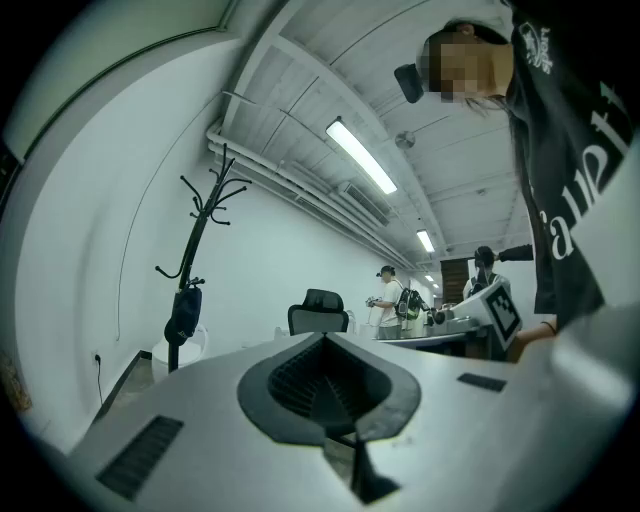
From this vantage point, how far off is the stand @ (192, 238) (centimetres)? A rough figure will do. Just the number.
58
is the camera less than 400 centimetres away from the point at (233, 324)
Yes.
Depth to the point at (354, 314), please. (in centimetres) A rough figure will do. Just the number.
293
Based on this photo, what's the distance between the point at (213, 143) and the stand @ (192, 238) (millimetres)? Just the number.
1675
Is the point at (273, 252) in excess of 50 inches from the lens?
Yes.
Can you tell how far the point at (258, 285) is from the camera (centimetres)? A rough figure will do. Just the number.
187
